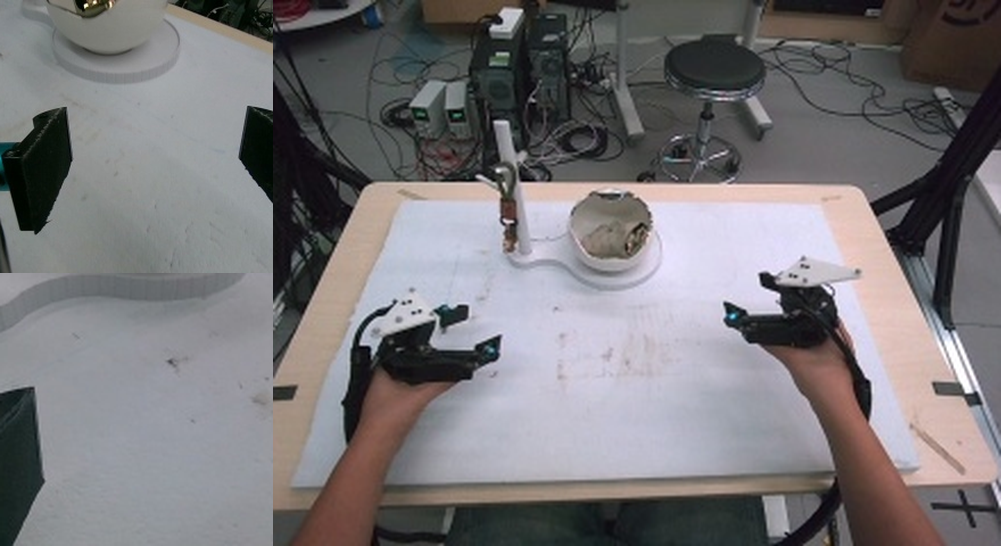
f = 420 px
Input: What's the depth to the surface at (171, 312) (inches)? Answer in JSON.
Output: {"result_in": 10.5}
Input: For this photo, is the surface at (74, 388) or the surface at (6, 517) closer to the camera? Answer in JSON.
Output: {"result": "surface at (6, 517)"}
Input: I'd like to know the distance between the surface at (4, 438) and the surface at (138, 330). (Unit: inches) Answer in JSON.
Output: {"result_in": 6.9}
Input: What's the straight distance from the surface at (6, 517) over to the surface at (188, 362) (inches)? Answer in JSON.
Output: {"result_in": 6.4}
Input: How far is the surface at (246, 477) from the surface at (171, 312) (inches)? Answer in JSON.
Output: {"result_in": 5.1}
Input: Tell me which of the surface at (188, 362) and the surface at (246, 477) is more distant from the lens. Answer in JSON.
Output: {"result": "surface at (188, 362)"}
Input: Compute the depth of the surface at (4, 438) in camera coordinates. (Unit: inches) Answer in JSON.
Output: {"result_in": 3.4}
